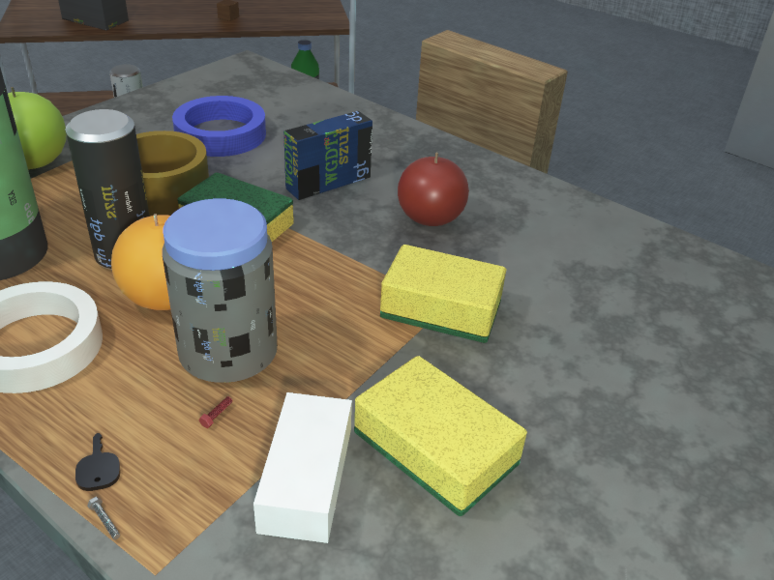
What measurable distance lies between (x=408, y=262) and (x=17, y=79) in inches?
90.37

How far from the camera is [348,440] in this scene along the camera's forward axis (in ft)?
1.843

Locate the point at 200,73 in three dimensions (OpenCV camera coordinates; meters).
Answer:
(-0.244, -0.283, 1.034)

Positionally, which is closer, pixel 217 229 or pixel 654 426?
pixel 217 229

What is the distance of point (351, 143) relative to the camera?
0.806 m

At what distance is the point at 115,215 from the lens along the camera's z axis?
661 mm

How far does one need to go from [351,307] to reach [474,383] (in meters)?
0.130

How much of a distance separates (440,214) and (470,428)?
0.273m

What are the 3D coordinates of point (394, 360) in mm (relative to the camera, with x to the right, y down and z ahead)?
(6, 56, 630)

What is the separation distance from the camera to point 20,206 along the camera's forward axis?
26.19 inches

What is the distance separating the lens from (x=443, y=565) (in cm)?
48.9

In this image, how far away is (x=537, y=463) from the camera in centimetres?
55.5

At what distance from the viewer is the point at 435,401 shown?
1.798 ft

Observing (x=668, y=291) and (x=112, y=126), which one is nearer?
(x=112, y=126)

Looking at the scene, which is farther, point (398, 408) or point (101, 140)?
point (101, 140)

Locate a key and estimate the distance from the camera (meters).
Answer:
(98,468), 0.528 meters

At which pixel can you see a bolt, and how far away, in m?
(214, 413), 0.567 m

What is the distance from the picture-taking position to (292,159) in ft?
2.574

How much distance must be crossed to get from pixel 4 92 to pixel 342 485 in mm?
407
